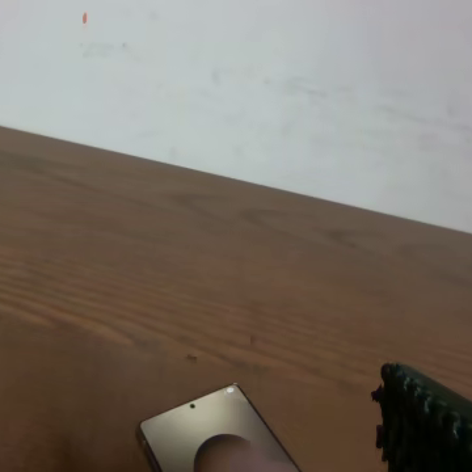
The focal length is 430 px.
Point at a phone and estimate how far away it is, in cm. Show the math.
Pixel: (209, 437)
Opposite edges: (139, 428), (268, 428)
Span in pixels = 268 − 139 = 129 px
Actual span ≈ 8.1 cm
Depth = focal length × actual span / span in pixels = 430 × 8.1 / 129 = 27.0 cm
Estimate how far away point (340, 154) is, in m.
0.587
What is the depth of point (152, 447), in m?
0.245
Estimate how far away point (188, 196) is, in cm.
54.3
